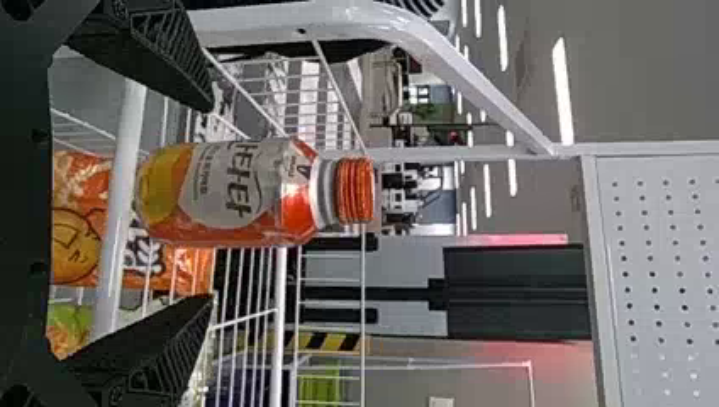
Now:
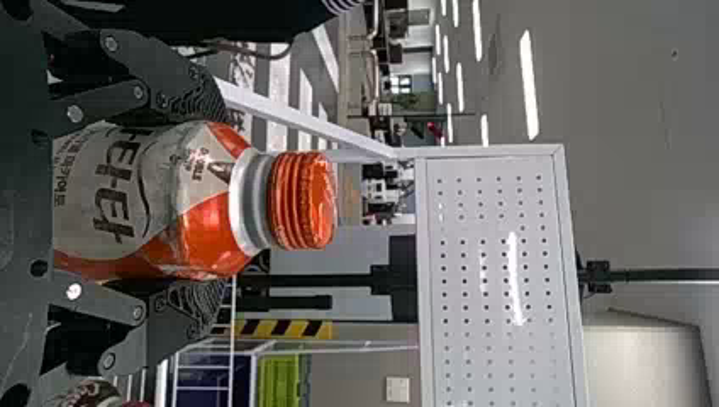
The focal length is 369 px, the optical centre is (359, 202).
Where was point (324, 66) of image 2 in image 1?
[349, 75]
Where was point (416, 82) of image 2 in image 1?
[434, 92]
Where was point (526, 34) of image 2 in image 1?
[560, 42]
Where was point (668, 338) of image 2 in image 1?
out of view
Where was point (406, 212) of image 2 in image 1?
[423, 223]
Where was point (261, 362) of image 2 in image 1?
[300, 377]
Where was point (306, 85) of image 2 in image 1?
[332, 93]
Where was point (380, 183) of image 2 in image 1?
[400, 193]
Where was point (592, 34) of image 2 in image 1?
[637, 40]
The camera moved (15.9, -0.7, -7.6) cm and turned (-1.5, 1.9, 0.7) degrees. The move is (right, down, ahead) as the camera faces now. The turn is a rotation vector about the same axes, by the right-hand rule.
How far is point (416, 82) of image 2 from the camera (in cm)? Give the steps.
In image 1: (434, 92)
Lens distortion: small
Without the rotation = (434, 92) rotated by (1.5, -1.9, -0.7) degrees = (420, 81)
Shift in x = 420 - 416 = 4 px, too small to triangulate
Estimated depth ≈ 908.1 cm
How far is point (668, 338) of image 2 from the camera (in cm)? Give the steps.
In image 1: out of view, so can't triangulate
Estimated depth ≈ 187.3 cm
